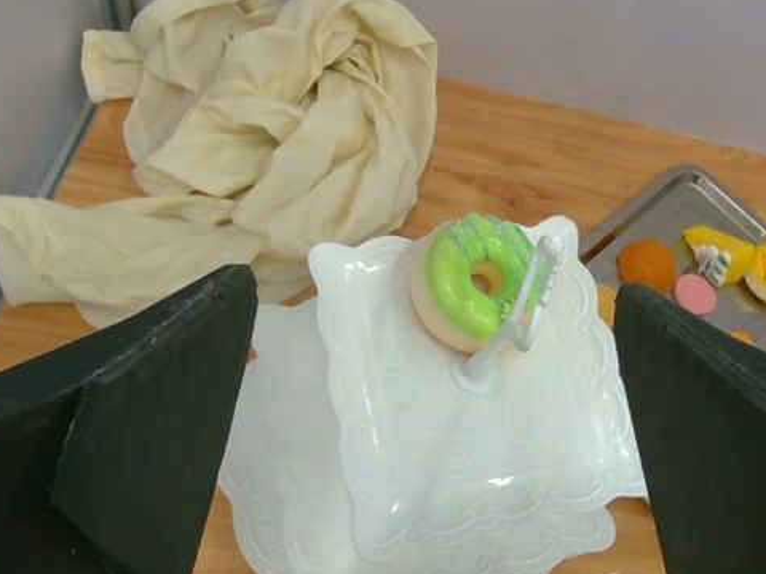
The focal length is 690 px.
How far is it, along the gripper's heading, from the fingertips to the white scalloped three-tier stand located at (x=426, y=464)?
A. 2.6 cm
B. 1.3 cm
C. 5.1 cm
A
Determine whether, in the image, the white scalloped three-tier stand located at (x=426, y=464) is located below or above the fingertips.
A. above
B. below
B
